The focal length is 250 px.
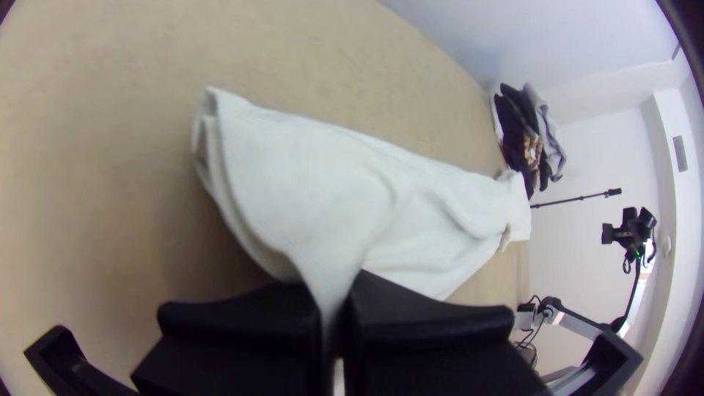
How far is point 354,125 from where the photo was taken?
0.19 m

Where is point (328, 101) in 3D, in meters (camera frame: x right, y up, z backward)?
(-0.005, 0.076, -0.180)

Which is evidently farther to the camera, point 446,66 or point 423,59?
point 446,66

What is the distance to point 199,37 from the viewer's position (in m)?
0.12

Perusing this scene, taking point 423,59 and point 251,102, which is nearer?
point 251,102

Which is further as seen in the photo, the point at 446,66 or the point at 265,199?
the point at 446,66

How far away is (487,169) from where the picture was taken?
1.419ft

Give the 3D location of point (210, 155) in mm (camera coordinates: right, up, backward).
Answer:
(-49, 19, -90)

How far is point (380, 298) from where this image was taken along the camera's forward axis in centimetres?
6.1

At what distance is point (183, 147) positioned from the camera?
110mm

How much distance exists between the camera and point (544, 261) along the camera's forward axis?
44.45 inches

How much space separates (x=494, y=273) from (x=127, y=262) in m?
0.51

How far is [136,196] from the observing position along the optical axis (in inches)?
3.62

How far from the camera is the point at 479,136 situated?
43.6 centimetres

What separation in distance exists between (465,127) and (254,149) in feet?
1.30

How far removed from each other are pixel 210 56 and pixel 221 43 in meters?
0.01

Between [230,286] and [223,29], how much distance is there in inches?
6.39
